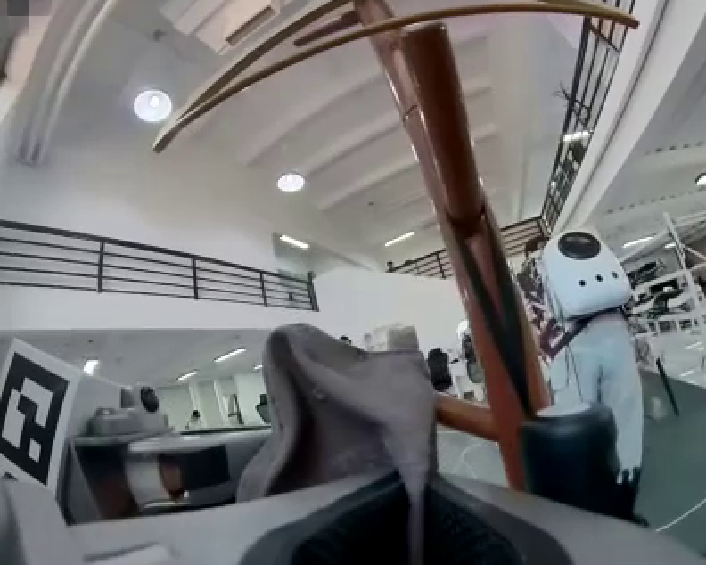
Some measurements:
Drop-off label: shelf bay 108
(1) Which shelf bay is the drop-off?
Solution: The drop-off is shelf bay 108.
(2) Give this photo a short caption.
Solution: Wrist view of a high-ceilinged robot workshop
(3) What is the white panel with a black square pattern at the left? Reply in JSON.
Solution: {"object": "fiducial marker"}
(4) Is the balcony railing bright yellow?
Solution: No, the balcony railing is black.
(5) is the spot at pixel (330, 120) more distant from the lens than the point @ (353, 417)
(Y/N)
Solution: Y
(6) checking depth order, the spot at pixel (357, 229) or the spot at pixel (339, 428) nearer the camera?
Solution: the spot at pixel (339, 428)
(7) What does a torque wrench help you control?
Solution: It helps you tighten a bolt or nut to a set torque.
